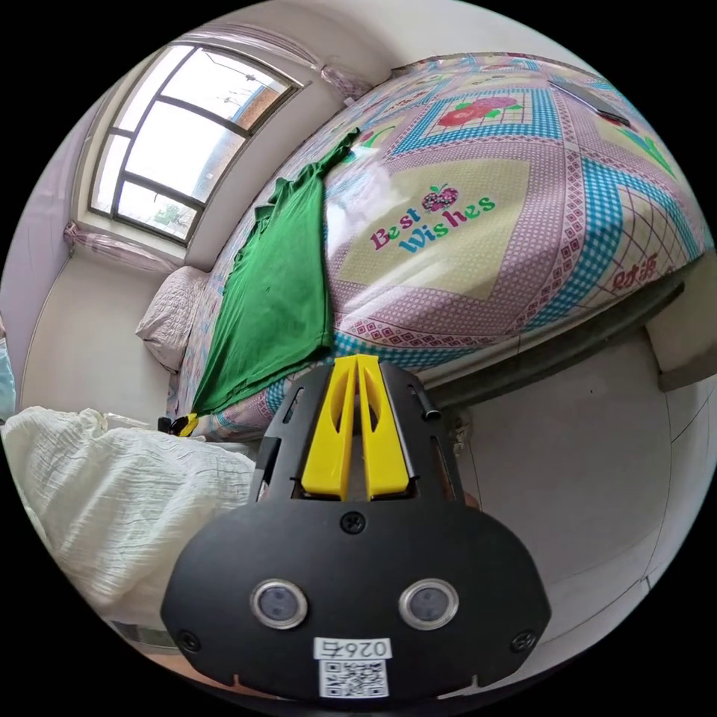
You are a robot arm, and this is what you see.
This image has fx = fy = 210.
**Along the viewing direction, how far away is the surface at [232, 296]? Use millimetres. Just the number.**
563

**how far away is the surface at [270, 529] from the camera in this shot
Use millimetres. Just the number.**
41

**Find the depth of the surface at [268, 228]. Use millimetres. Just the number.**
531

**camera-to-surface at [355, 269] minus camera-to-surface at [417, 361]? Use millimetres. Just the number.**
37

**Depth reading at the surface at [452, 200]? Use millimetres. Just the number.**
150

**the depth at the surface at [417, 470]? Use millimetres. Just the number.**
62

